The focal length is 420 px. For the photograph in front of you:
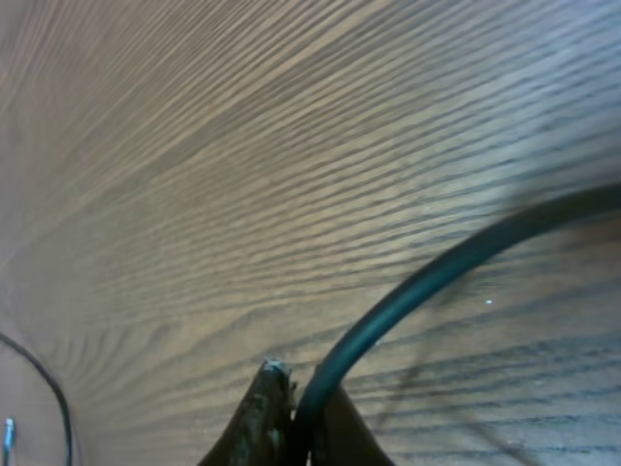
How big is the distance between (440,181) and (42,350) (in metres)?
0.39

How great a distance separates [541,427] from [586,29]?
115 mm

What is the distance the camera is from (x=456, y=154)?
134mm

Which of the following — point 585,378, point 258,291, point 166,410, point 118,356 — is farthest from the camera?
point 118,356

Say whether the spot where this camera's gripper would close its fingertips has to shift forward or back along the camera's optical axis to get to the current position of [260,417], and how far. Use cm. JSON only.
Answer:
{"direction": "back", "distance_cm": 2.7}

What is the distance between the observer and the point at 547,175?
0.12 metres

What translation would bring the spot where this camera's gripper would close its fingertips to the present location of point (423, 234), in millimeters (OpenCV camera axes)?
(40, -34, 49)

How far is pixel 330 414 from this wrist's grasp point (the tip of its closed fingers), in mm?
27

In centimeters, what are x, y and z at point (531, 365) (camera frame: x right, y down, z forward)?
(6.7, 4.0, 12.8)

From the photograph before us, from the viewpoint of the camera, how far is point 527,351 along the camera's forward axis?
0.13m

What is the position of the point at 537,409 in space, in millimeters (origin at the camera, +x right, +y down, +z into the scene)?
(70, 54, 129)

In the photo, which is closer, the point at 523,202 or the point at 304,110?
the point at 523,202

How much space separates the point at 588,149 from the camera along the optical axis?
0.371 feet

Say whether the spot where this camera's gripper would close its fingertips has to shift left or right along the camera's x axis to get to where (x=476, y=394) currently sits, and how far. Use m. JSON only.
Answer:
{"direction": "right", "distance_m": 0.056}

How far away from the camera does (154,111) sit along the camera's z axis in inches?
9.05

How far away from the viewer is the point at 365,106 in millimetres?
152

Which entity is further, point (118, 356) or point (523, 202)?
point (118, 356)

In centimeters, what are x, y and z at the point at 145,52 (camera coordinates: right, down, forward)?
(-9.1, -9.9, 22.9)

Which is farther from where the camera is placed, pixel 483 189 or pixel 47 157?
pixel 47 157

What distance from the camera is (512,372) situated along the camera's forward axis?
0.431 feet

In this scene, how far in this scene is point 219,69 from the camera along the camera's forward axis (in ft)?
0.64

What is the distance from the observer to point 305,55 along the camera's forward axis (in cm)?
16.5

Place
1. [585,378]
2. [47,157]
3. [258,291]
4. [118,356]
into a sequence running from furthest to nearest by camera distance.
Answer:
[47,157] > [118,356] > [258,291] > [585,378]

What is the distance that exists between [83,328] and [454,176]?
0.30 m

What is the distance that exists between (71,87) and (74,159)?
1.95 inches

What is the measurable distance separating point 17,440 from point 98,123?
0.40 metres

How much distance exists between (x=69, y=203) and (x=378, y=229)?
25.7 centimetres
